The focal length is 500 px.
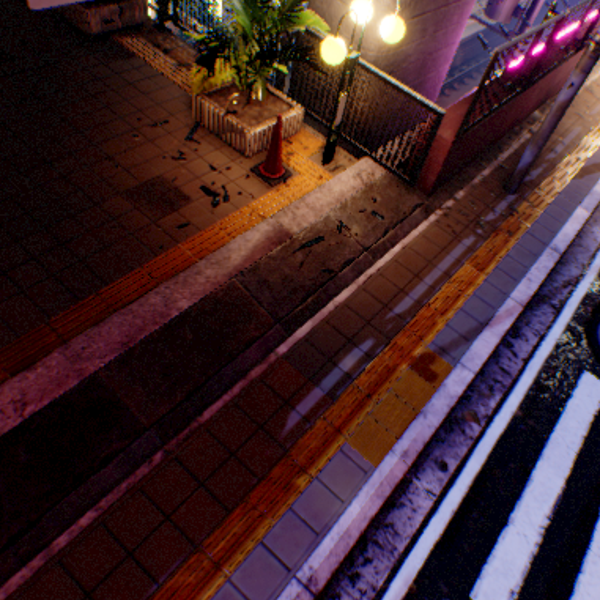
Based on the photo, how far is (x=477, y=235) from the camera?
270 inches

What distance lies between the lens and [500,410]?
5.45m

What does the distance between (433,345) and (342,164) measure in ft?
9.71

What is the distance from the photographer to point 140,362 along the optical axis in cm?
475

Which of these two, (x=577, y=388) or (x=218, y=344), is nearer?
(x=218, y=344)

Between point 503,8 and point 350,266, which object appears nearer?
point 350,266

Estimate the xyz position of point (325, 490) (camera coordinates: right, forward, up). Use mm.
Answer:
(240, 4468, -1669)

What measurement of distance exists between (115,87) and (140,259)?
318 cm

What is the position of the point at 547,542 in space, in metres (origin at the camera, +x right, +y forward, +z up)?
(2.37, 4.65, -2.32)

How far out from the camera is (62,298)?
505 cm

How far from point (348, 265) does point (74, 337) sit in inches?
120

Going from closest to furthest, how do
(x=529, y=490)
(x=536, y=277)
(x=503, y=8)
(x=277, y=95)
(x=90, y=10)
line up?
(x=529, y=490) → (x=536, y=277) → (x=277, y=95) → (x=90, y=10) → (x=503, y=8)

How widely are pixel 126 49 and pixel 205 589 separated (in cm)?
736

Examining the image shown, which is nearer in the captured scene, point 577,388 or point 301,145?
point 577,388

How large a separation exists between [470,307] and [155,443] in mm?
3818

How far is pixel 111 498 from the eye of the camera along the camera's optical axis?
4.22 m

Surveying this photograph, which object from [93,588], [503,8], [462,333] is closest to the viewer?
[93,588]

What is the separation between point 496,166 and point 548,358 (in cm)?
356

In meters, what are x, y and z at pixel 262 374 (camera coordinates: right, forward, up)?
(-0.35, 5.07, -0.73)

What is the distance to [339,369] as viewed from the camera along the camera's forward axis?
206 inches

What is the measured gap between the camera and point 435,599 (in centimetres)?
425

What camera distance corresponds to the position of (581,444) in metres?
5.33

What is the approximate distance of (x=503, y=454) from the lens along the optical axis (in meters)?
5.14
